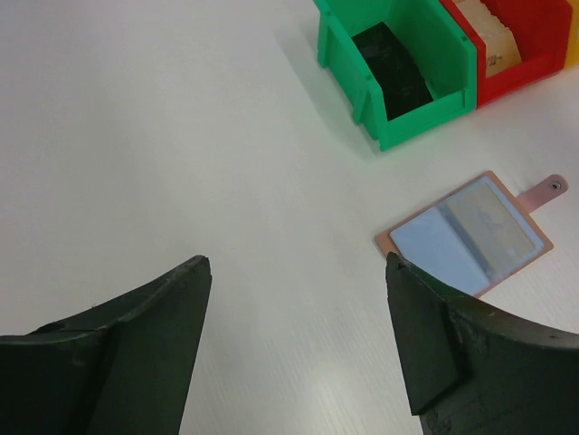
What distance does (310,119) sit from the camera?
1.359 feet

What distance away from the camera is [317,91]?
16.77 inches

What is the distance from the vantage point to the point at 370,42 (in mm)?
433

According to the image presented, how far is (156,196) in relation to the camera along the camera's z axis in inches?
15.15

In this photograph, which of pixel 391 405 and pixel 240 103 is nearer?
pixel 391 405

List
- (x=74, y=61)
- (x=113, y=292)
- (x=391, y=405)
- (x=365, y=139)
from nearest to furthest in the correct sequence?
(x=391, y=405)
(x=113, y=292)
(x=365, y=139)
(x=74, y=61)

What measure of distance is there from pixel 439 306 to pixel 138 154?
388mm

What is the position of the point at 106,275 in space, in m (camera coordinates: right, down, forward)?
(-0.192, 0.058, 0.359)

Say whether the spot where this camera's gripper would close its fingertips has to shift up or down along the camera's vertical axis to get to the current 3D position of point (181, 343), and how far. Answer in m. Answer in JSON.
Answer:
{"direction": "down", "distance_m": 0.021}

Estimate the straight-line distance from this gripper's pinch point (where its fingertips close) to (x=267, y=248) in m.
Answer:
0.221

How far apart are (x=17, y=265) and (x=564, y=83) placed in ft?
2.160

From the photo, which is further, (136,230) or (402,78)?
(402,78)

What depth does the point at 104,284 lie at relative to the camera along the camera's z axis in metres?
0.357

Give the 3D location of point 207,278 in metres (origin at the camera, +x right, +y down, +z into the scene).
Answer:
(-0.036, 0.025, 0.146)

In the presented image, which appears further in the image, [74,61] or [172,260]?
[74,61]

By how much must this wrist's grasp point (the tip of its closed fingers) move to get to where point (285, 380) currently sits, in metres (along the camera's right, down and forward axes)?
(-0.009, 0.132, 0.180)

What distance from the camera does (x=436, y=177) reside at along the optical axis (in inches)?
15.43

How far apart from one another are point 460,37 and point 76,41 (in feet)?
1.511

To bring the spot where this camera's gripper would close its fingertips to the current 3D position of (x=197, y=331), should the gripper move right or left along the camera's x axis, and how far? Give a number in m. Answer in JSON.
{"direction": "left", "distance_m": 0.037}

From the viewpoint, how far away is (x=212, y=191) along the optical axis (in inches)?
15.21

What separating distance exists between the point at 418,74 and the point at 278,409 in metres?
0.395

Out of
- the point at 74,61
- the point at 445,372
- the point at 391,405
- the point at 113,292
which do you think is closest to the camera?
the point at 445,372

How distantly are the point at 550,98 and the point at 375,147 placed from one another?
227 mm

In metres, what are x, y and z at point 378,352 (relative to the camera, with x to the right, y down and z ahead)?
(0.081, 0.129, 0.337)

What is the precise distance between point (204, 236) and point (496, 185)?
0.323m

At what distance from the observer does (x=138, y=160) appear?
0.398 m

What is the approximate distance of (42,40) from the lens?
1.473 ft
